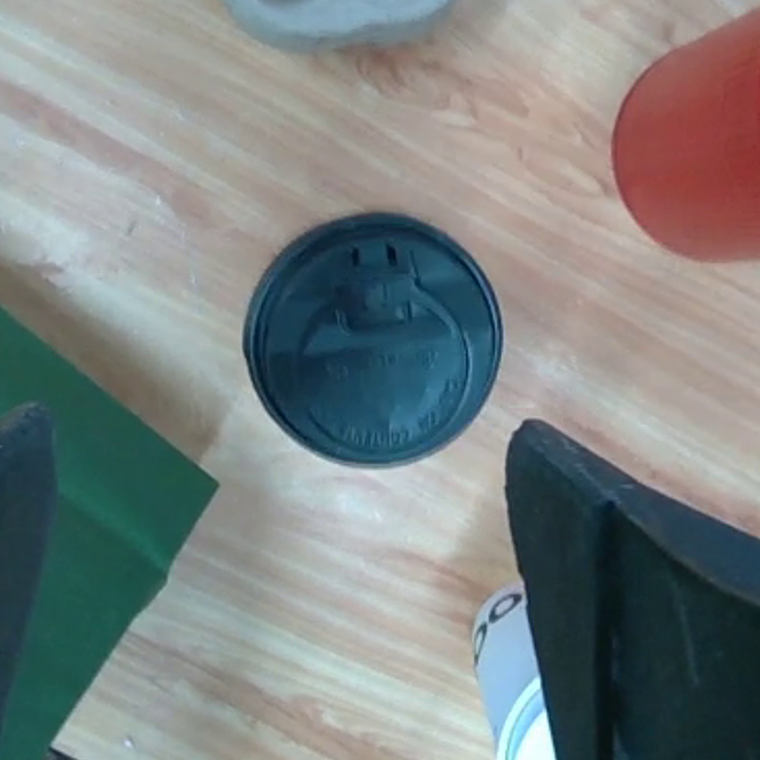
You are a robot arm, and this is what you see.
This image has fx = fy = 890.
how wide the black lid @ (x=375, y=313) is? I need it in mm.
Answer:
The estimated width of the black lid @ (x=375, y=313) is 87mm.
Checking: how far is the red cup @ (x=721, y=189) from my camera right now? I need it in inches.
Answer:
The z-distance from the camera to the red cup @ (x=721, y=189) is 12.9in.
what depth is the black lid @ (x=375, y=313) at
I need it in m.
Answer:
The black lid @ (x=375, y=313) has a depth from the camera of 0.304m.
